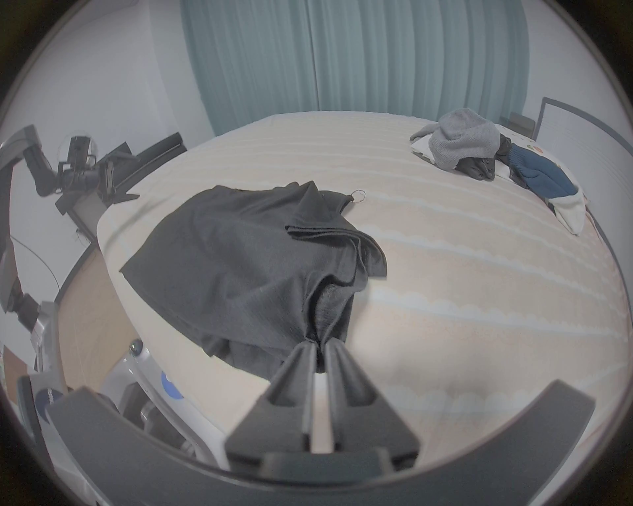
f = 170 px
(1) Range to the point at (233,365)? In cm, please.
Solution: Somewhere near 10.2 cm.
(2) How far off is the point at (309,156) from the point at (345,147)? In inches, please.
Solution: The distance is about 4.1 in.
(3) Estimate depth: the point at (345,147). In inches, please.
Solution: Roughly 15.0 in.
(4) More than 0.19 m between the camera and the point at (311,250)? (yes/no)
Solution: no
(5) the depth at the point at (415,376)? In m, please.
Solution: About 0.092 m.
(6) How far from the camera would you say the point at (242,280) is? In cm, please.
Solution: Estimated at 13.2 cm.
